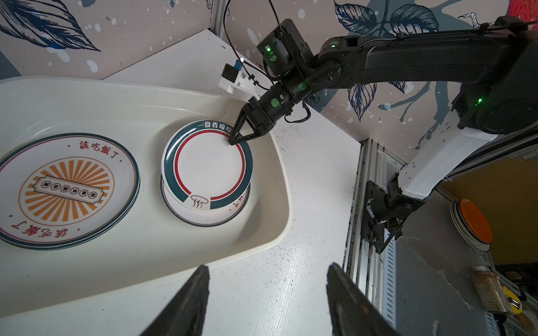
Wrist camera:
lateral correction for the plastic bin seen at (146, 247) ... left
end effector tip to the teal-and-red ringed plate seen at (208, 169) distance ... 34.7 centimetres
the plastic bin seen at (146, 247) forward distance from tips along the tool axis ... 17.3 centimetres
